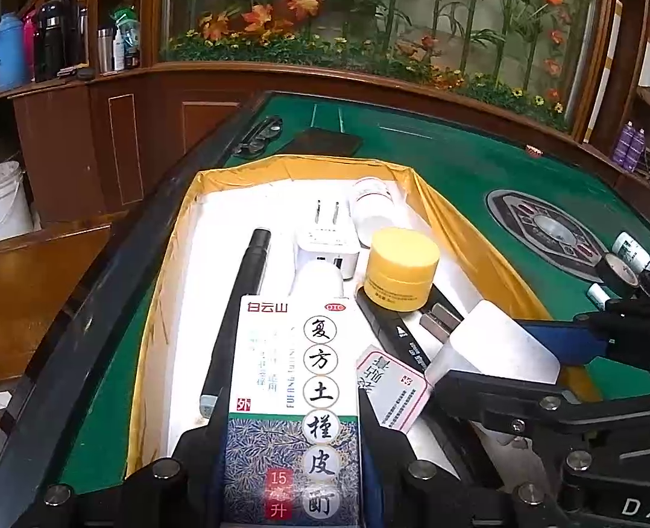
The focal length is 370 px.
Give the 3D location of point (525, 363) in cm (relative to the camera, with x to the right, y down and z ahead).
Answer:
(8.1, 3.7, 12.9)

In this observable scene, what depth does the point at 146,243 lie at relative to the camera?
231 millimetres

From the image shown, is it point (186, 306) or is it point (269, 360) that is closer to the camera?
point (269, 360)

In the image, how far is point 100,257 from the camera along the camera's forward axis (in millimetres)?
214

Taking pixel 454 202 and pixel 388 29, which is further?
pixel 388 29

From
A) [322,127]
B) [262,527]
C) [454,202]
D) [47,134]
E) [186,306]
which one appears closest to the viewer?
[262,527]

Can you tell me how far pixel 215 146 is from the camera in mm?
389

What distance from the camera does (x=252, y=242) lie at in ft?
0.770

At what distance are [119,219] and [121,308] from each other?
2.024 ft

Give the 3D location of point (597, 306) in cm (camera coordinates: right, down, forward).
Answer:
(24.4, 3.0, 26.2)

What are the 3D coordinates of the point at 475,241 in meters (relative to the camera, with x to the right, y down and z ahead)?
(0.098, -0.016, 0.226)

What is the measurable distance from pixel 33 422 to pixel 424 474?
163 millimetres

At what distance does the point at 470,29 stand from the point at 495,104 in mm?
316

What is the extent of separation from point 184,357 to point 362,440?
104 mm

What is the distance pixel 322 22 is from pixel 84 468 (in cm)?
138.3

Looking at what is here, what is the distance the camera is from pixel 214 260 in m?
0.225

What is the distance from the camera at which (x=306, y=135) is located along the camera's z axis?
0.441 meters

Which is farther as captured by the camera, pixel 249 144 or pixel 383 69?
pixel 383 69

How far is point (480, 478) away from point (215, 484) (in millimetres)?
104

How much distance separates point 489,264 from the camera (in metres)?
0.212

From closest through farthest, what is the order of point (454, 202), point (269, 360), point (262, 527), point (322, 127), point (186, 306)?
point (262, 527)
point (269, 360)
point (186, 306)
point (454, 202)
point (322, 127)

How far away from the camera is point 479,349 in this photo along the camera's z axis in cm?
13.5

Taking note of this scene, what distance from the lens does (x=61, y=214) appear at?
4.067ft
